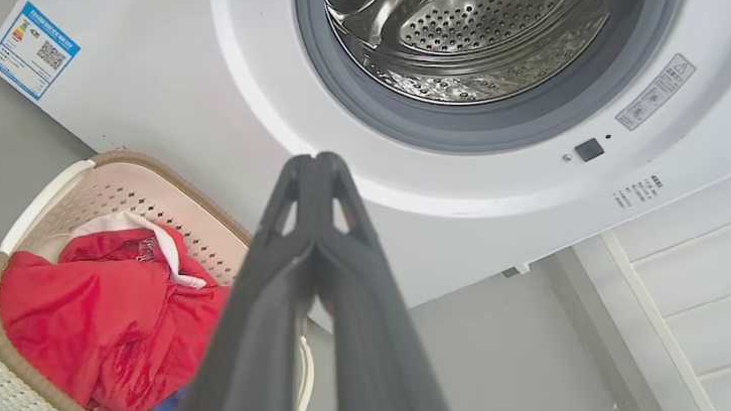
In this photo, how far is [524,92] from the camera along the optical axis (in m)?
0.536

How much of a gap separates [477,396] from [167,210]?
0.806m

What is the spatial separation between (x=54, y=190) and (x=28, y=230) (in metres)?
0.035

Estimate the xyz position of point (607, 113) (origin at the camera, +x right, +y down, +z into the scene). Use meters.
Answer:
(0.246, -0.094, 0.507)

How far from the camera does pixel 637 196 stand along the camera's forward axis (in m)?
0.547

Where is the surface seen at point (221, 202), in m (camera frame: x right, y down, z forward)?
(-0.183, -0.003, 0.616)

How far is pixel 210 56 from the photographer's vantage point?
0.478 metres

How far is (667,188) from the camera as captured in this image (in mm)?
536

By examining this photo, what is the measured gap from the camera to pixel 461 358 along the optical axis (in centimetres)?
110.0

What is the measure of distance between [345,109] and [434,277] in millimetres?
265

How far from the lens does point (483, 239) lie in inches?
24.05

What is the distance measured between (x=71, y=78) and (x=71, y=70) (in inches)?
0.44

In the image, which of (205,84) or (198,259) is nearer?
(205,84)

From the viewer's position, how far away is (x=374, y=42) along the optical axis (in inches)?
33.61

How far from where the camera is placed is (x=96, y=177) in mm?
469

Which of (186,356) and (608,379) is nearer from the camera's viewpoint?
(186,356)

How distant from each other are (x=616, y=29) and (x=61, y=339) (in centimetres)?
56.4

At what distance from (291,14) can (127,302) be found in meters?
0.309

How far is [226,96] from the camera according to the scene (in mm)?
509

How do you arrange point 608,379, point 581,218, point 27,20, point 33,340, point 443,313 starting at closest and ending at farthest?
point 33,340 → point 27,20 → point 581,218 → point 443,313 → point 608,379

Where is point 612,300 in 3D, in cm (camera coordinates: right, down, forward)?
(92.9, 35.4, 197.4)

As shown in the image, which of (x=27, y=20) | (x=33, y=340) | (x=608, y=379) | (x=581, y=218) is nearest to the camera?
(x=33, y=340)

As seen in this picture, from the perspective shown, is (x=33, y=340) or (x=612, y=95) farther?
(x=612, y=95)
